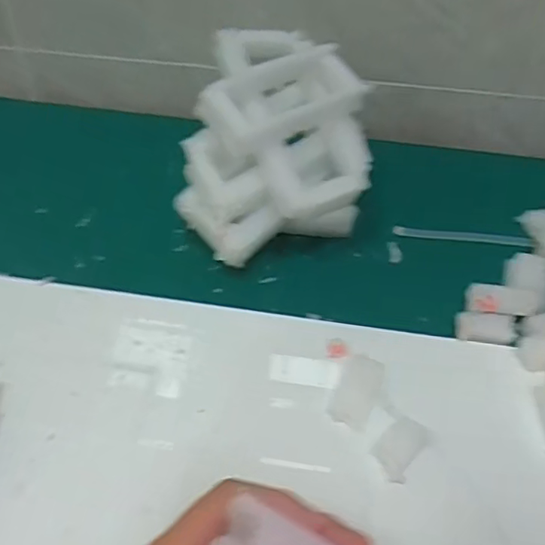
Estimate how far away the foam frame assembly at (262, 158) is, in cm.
53.2
